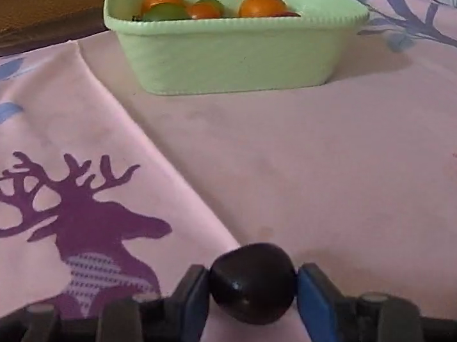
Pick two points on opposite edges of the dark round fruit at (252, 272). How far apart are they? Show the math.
Actual size ≈ 2.5 cm
Edge pixels: (252, 244), (252, 324)
Apparent size = 324 - 244 = 80 px
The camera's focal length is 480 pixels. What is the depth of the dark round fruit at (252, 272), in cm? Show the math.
Distance = focal length · actual size / apparent size = 480 · 2.5 / 80 = 15.0 cm
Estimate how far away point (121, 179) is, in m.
0.222
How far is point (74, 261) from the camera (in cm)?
17.8
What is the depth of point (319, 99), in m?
0.301
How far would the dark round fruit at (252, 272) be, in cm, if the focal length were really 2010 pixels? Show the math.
Distance = focal length · actual size / apparent size = 2010 · 2.5 / 80 = 62.8 cm
